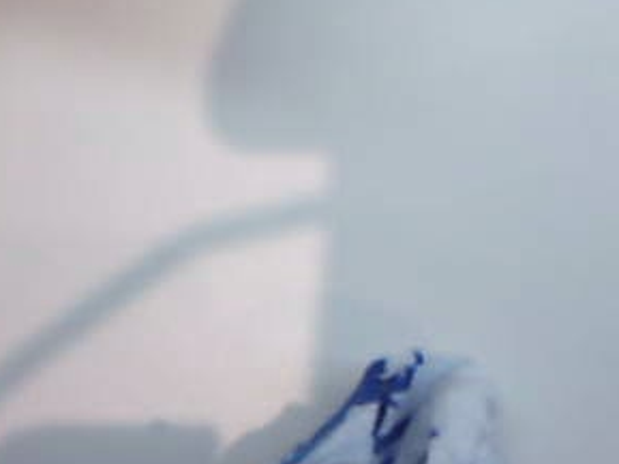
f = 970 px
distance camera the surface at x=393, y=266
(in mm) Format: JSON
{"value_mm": 127}
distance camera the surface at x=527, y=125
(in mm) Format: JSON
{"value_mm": 126}
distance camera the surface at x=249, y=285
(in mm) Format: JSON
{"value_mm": 129}
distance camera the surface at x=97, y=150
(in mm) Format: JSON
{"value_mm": 133}
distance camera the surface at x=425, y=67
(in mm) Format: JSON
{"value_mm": 128}
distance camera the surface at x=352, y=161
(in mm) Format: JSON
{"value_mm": 129}
